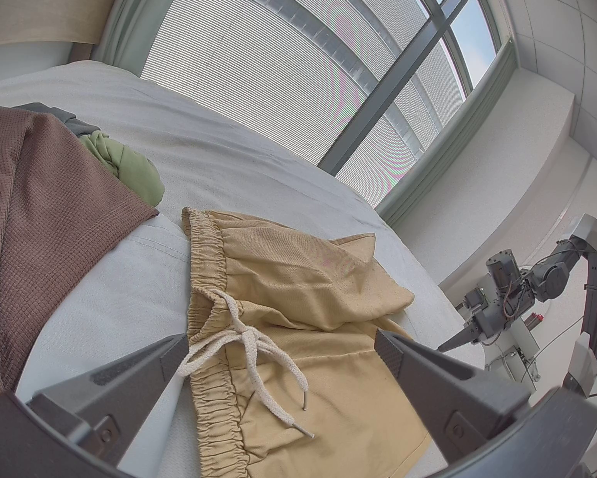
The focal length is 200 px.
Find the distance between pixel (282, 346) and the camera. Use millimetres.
173 millimetres
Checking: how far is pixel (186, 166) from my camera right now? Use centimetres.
29.9 centimetres
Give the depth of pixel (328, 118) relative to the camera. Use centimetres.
126.0 centimetres
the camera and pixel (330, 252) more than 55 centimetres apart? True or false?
False
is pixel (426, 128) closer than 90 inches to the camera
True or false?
True
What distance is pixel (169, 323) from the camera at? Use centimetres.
11.7 centimetres
